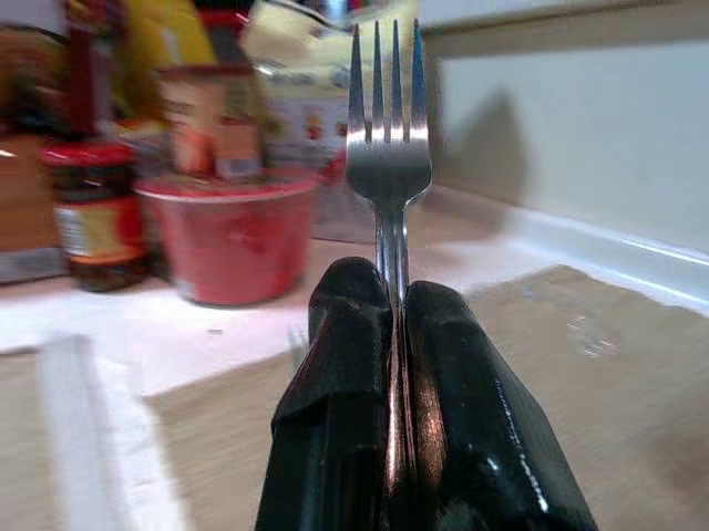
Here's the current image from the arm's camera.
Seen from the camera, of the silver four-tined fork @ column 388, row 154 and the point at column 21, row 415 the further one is the point at column 21, row 415.
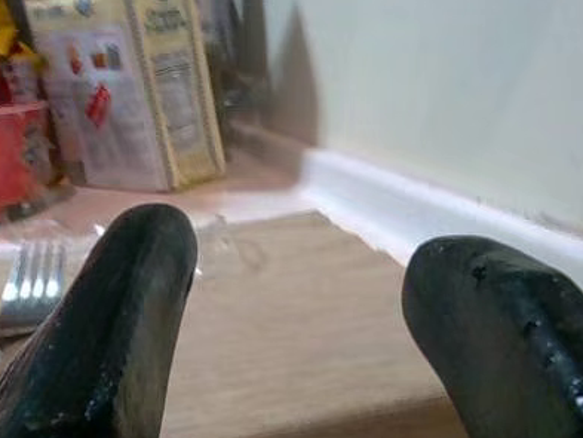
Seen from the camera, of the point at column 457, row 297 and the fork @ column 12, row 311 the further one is the fork @ column 12, row 311.
